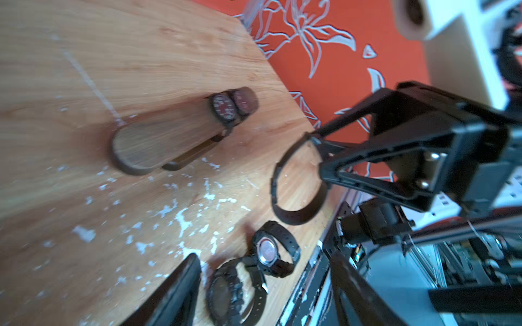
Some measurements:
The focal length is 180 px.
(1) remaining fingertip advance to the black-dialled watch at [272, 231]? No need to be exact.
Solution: Around 12 centimetres
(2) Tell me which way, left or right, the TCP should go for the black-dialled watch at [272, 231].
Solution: Right
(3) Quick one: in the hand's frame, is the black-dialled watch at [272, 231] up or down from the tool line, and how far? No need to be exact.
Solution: Down by 11 centimetres
